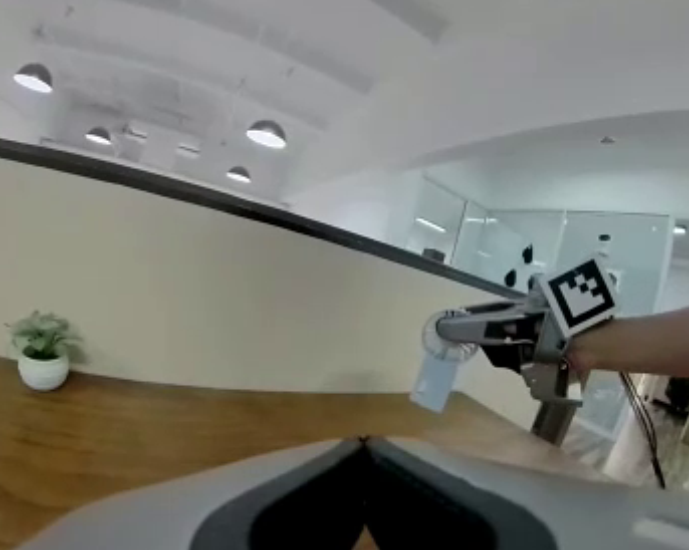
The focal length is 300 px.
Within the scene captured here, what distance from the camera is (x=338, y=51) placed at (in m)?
3.425

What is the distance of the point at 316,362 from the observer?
0.493m

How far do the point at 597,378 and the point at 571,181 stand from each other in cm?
231.9

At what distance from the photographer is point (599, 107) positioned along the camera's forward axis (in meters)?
1.344

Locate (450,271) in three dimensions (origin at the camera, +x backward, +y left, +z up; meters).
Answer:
(-0.618, -0.225, 0.008)

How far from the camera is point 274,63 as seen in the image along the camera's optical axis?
3.725m

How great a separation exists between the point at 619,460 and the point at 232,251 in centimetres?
319.6

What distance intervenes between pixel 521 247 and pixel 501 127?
215.5 centimetres

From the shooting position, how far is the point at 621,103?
1.222 meters

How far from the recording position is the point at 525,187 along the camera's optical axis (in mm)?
3619

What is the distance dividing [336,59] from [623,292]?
4.414 metres

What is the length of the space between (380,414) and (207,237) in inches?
15.00

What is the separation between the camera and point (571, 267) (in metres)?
0.252

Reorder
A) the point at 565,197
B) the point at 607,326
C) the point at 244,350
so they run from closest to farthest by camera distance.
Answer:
the point at 607,326 → the point at 244,350 → the point at 565,197

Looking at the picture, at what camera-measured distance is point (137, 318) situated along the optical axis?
14.58 inches

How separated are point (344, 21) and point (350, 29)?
12.5cm

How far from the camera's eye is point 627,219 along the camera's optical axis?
2502mm

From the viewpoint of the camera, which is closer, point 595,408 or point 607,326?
point 607,326

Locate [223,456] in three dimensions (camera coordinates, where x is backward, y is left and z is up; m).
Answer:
(-0.281, 0.131, -0.191)

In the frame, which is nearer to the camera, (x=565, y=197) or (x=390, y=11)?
(x=390, y=11)

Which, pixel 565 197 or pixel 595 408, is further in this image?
pixel 565 197

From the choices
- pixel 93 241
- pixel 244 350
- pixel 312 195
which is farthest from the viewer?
pixel 312 195

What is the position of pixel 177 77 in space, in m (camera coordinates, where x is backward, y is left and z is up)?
(-4.066, 2.650, 3.135)
